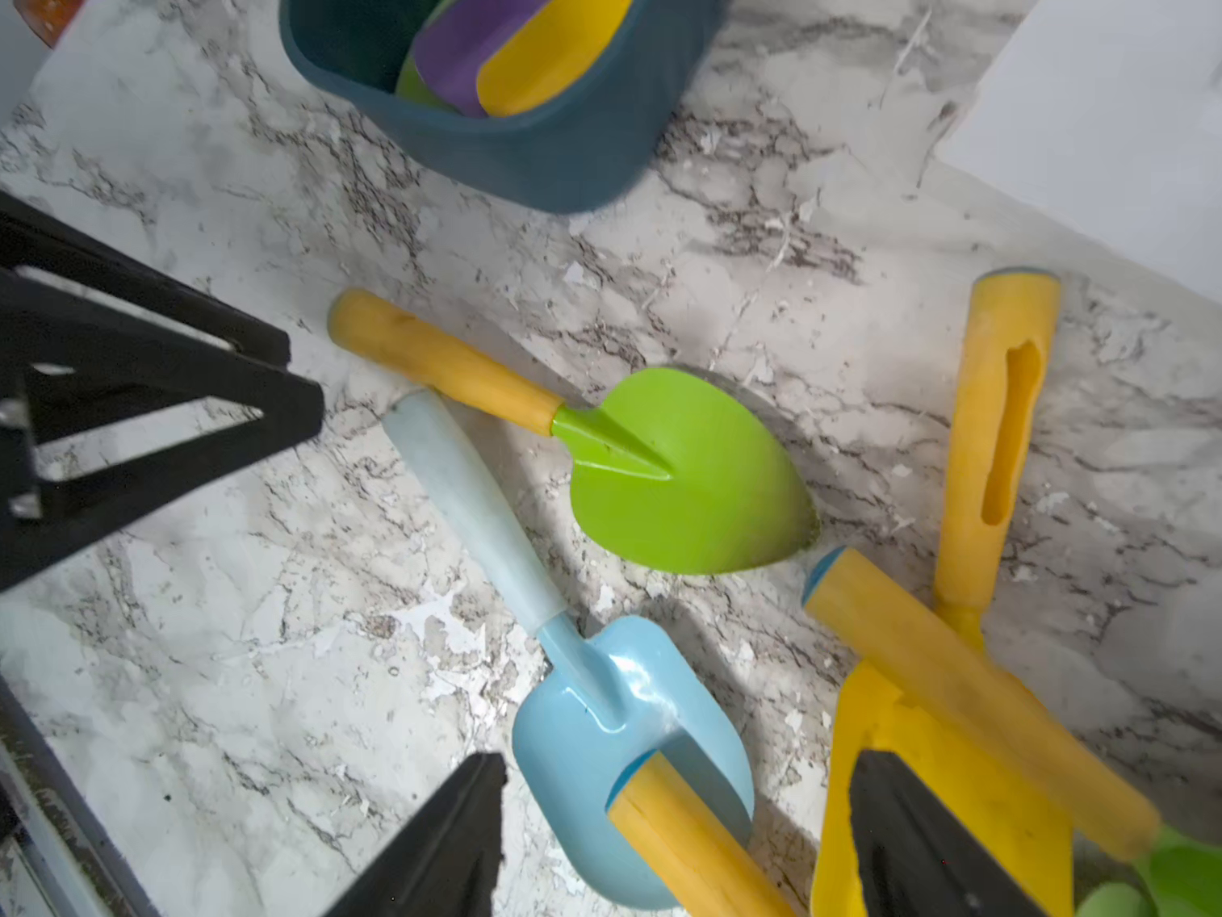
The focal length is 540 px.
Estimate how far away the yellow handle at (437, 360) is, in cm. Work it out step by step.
Physical span: about 9.9 cm
Endpoints: (331, 307), (552, 418)
Apparent span = sqrt((552 - 331)^2 + (418 - 307)^2) = 247 px
Distance = focal length * physical span / apparent span = 540 * 9.9 / 247 = 21.6 cm
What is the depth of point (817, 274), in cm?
21.8
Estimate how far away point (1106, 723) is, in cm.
17.1
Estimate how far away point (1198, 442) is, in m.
0.18
